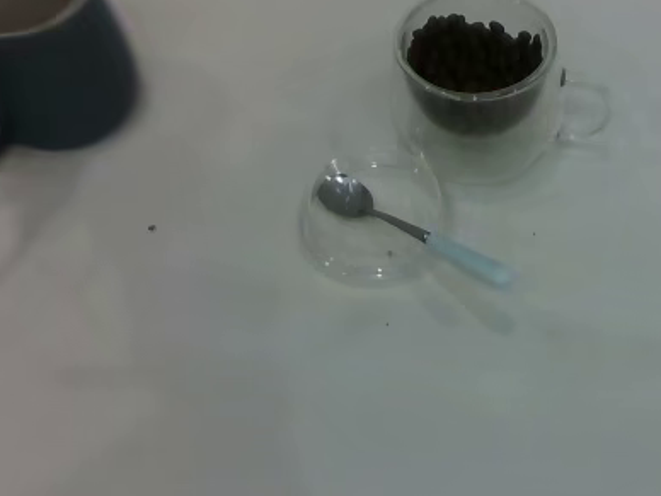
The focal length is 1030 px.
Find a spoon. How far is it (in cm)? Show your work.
Position in the image: (346, 196)
Endpoints: (318, 182), (512, 279)
Size in the image = √((512 − 318)² + (279 − 182)²) = 217 px
Physical size ≈ 12.6 cm
Depth = focal length × physical size / size in the image = 1030 × 12.6 / 217 = 59.8 cm
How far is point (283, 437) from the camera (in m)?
0.513
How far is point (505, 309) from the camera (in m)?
0.555
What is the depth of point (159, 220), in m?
0.583
